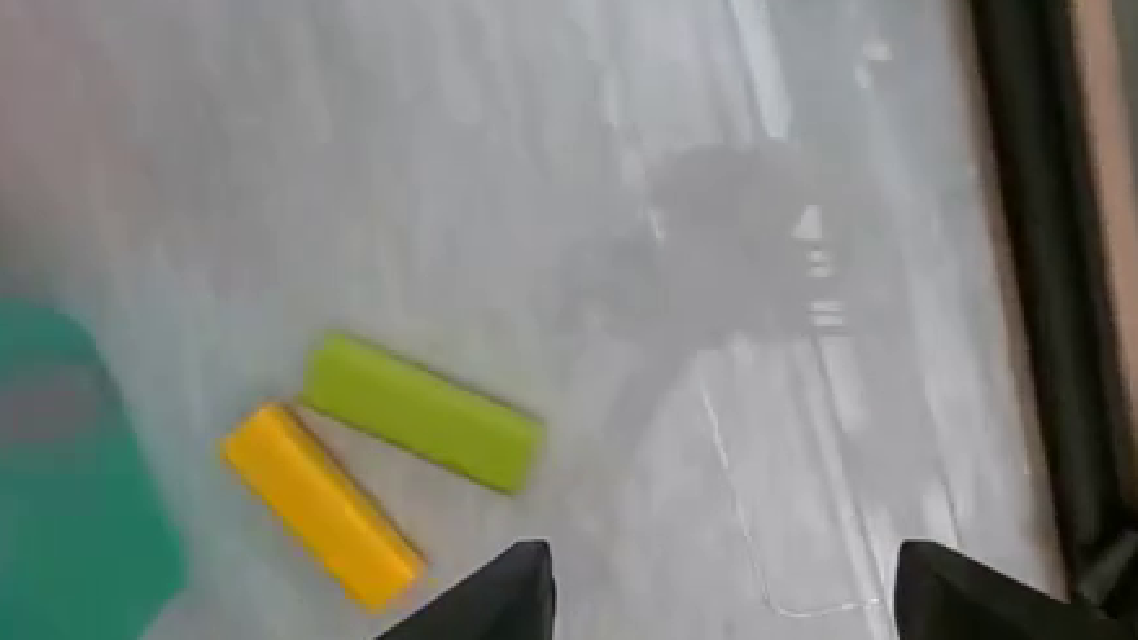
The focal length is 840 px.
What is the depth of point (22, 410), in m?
0.263
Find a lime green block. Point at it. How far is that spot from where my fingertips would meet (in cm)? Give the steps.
Where the fingertips would meet: pixel (717, 587), depth ≈ 10.9 cm
Lime green block: pixel (423, 415), depth ≈ 27.2 cm
Forward = object depth - fingertip depth = 27.2 - 10.9 = 16.3 cm
Right of the fingertips ≈ -7.9 cm
Down from the fingertips ≈ -2.8 cm
Total distance = √(forward² + right² + down²) = √(16.3² + (-7.9)² + (-2.8)²) = 18.3 cm
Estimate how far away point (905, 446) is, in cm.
28.1
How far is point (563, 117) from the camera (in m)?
0.260
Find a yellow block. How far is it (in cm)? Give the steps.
Location: (327, 503)
Edges: (244, 419), (400, 595)
Size in the image = √((400 - 244)² + (595 - 419)²) = 235 px
Actual size ≈ 7.8 cm
Distance = focal length · actual size / size in the image = 840 · 7.8 / 235 = 27.9 cm
